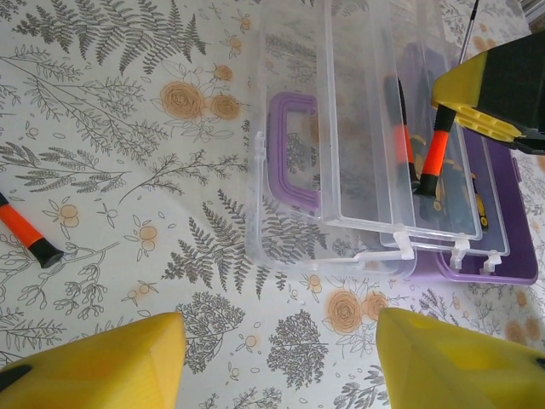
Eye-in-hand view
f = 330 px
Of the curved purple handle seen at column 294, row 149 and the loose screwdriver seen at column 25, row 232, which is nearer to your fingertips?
The loose screwdriver.
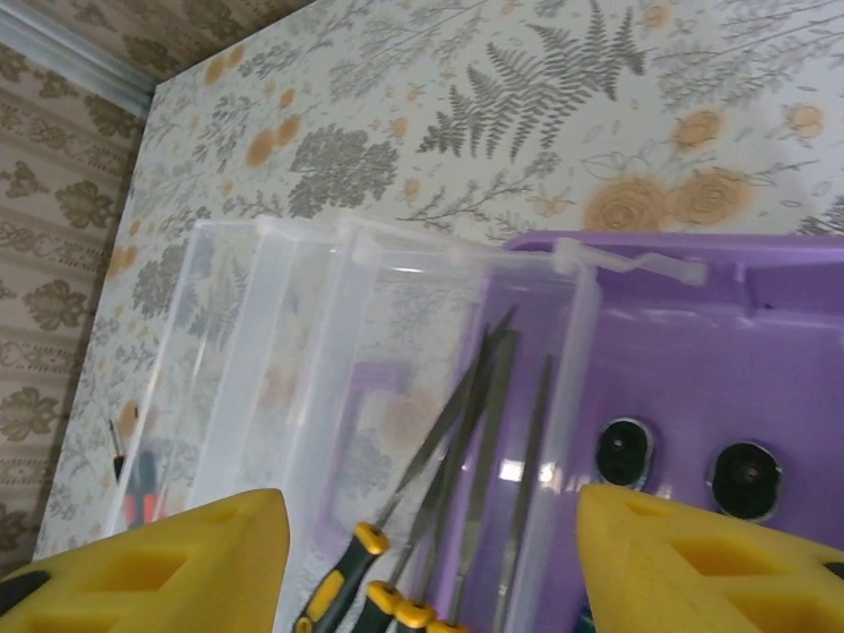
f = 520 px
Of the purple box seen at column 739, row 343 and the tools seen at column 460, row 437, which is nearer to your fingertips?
The tools.
